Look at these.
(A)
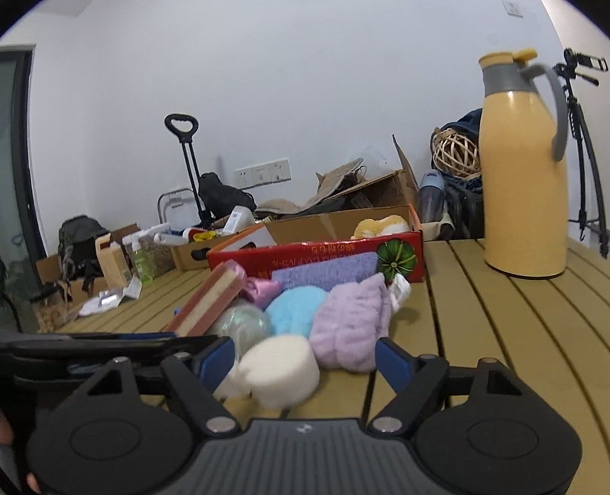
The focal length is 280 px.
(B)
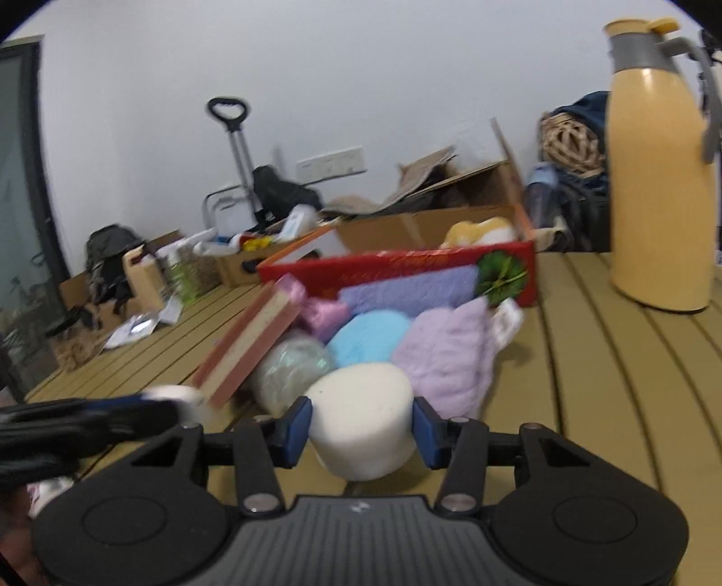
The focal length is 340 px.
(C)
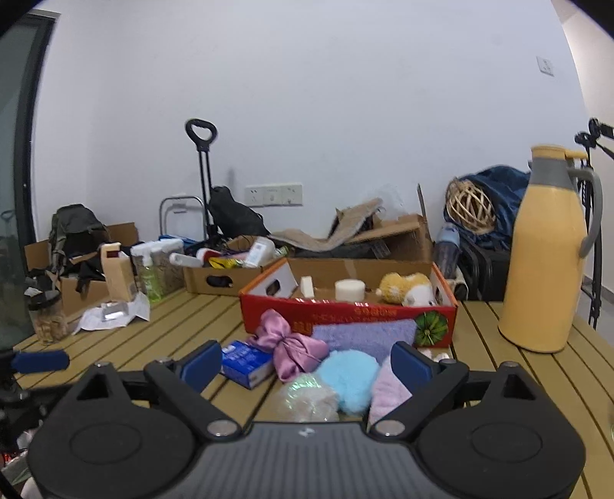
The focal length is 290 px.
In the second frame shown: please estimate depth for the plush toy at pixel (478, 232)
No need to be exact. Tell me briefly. 43 centimetres.
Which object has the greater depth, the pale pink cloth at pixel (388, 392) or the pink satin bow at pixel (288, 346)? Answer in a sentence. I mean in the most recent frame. The farther one is the pink satin bow.
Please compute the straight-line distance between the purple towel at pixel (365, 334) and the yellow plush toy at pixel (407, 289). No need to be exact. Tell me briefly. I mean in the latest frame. Close to 19 centimetres.
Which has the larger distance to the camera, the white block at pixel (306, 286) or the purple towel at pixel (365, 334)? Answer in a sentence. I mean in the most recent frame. It would be the white block.
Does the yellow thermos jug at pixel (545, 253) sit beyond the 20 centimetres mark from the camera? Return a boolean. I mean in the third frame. true
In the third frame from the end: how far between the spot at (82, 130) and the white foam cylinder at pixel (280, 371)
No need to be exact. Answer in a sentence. The distance is about 215 centimetres.
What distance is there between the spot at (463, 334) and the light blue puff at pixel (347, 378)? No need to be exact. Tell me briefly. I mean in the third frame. Around 24 centimetres.
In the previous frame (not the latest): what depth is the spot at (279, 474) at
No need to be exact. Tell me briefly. Around 19 centimetres.
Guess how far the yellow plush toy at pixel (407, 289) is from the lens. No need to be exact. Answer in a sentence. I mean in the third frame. That's 50 centimetres.
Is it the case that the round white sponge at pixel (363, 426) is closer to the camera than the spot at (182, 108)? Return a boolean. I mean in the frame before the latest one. true
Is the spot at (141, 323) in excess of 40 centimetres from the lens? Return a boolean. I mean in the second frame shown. true
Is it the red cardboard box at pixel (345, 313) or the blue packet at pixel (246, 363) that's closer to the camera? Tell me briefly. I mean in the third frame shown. Going with the blue packet.
